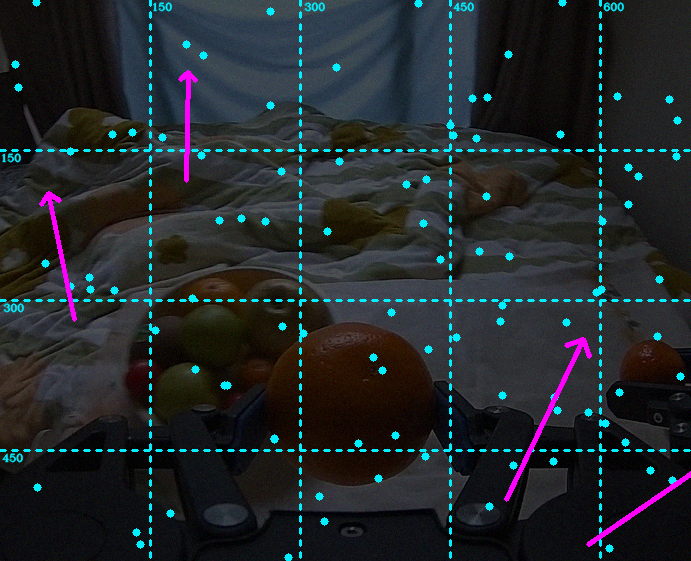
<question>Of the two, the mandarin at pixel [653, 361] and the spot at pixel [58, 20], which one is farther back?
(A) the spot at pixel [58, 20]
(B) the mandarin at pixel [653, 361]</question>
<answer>(A)</answer>
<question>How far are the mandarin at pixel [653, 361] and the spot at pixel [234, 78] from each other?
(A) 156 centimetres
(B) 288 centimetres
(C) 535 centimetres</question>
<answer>(A)</answer>
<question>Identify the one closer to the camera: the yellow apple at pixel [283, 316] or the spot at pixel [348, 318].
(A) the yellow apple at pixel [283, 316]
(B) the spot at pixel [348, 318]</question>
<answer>(A)</answer>
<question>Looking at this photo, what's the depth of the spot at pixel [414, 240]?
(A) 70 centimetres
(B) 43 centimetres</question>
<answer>(A)</answer>
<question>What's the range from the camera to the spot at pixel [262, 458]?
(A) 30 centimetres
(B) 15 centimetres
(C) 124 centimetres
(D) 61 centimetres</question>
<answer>(A)</answer>
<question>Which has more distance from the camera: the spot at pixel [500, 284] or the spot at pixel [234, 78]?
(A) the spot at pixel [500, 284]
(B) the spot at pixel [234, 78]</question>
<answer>(B)</answer>
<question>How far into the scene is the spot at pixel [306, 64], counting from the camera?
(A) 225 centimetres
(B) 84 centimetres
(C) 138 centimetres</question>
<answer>(C)</answer>
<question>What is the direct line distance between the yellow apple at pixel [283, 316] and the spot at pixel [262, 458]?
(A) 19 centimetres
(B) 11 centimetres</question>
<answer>(B)</answer>
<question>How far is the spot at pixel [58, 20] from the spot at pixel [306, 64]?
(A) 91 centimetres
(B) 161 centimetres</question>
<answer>(A)</answer>
